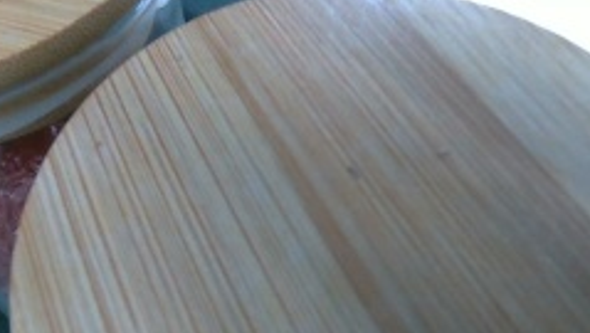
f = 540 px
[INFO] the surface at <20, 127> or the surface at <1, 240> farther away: surface at <1, 240>
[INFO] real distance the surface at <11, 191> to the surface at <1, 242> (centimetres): 1.5
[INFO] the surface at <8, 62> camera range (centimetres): 6.3
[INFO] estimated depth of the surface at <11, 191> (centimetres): 8.2
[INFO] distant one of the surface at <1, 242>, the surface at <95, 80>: surface at <1, 242>
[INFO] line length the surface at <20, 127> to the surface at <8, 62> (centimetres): 0.8
